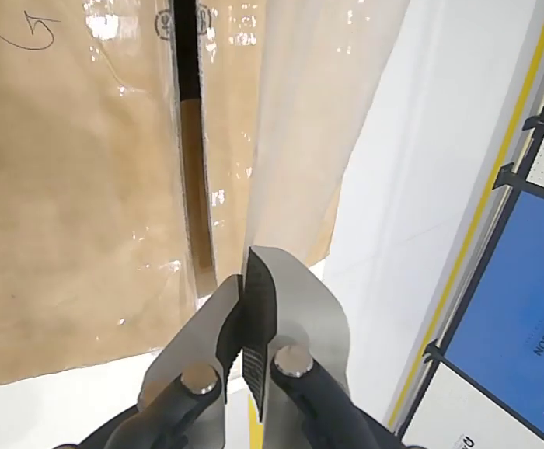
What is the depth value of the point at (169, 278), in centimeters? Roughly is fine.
The camera is 19 cm from the point at (169, 278).
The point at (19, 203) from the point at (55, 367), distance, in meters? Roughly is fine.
Roughly 0.10 m in a straight line.
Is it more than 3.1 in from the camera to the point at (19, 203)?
yes
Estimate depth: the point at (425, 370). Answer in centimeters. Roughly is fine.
302 cm or so.
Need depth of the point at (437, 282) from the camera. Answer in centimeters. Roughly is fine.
That's 237 cm.
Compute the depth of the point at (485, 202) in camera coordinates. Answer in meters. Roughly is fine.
Around 2.21 m.
